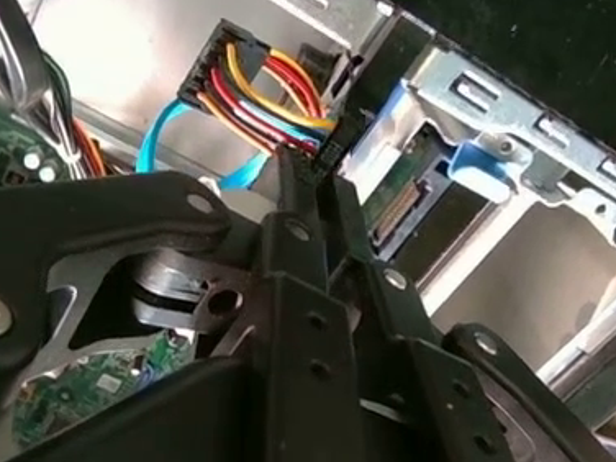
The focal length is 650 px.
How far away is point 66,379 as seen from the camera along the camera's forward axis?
1.282ft

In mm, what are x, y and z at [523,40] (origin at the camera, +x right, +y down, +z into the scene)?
(47, -42, 146)

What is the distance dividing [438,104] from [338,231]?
4.2cm

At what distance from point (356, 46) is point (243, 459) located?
104mm

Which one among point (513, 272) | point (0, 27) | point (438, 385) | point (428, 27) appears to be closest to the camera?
point (438, 385)

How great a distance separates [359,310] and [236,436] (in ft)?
0.171

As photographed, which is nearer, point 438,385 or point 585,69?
point 438,385

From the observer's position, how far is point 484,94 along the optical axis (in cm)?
15.7

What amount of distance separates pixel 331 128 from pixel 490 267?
6.18 inches

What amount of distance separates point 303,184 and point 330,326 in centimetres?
5.7

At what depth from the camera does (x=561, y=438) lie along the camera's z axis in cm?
10.5

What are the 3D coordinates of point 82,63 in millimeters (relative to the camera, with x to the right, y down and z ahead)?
(-111, -83, 312)

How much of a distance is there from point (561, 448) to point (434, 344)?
2.5cm

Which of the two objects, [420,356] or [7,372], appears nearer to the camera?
[7,372]

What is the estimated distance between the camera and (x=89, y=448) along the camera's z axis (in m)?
0.064

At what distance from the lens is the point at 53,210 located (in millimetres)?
89

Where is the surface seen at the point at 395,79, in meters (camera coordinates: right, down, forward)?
(0.020, -0.035, 0.153)

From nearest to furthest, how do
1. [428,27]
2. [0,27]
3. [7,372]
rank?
[7,372] < [428,27] < [0,27]

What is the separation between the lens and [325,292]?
0.359 feet

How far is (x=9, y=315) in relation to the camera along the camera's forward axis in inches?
2.77

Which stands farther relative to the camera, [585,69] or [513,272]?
[513,272]

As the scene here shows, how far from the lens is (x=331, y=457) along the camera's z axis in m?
0.071

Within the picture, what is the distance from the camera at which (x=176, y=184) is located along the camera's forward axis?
0.113 metres
